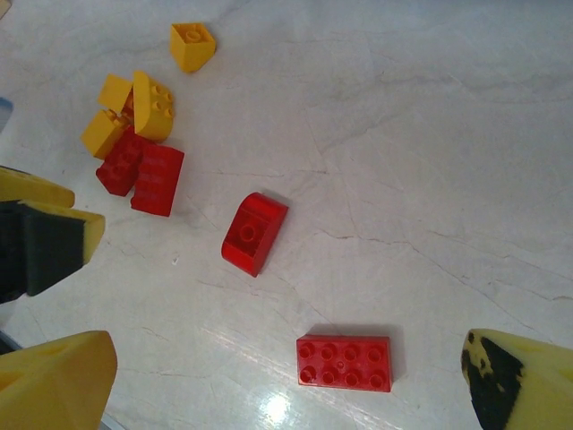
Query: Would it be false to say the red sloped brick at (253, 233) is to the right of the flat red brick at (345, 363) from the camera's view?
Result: yes
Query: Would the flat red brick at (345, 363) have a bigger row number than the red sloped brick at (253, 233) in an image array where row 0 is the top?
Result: yes
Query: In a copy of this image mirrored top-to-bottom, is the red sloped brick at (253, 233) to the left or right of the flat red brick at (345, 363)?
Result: left
